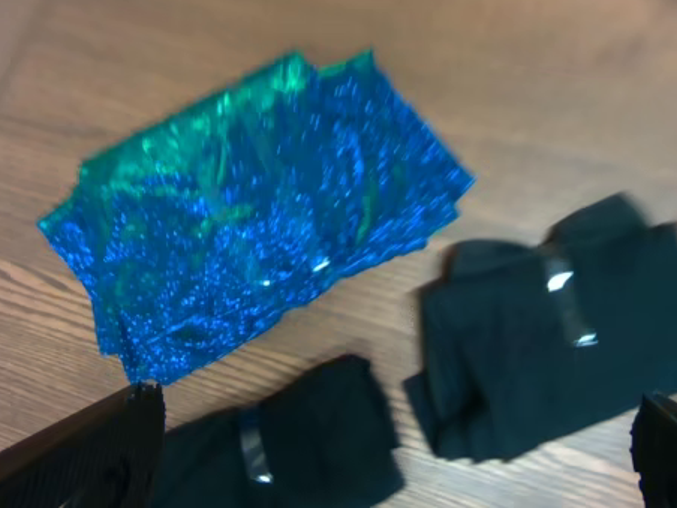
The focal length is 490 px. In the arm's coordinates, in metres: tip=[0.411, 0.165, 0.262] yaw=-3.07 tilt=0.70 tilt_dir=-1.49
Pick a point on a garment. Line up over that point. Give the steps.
Garment: at (511, 387)
Where the gripper would land: (398, 376)
Gap right in the picture ≈ 0.073 m
Gap up in the picture ≈ -0.005 m
Picture right, in the arm's axes = (cos(yaw), sin(yaw)) = (cos(-3.07), sin(-3.07)) = (-0.997, -0.072)
Picture up, in the arm's axes = (-sin(yaw), cos(yaw)) = (0.072, -0.997)
Move = gap right × picture right + gap up × picture up = 0.073 × (-0.997, -0.072) + (-0.005) × (0.072, -0.997) = (-0.073, 0.000) m
Goal = tip + move = (0.411, 0.165) + (-0.073, 0.000) = (0.338, 0.165) m
Length of the move = √((-0.073)² + 0.000²) = 0.073 m
Lined up to begin with (within 0.02 m)? 0.073 ≥ 0.02, so no
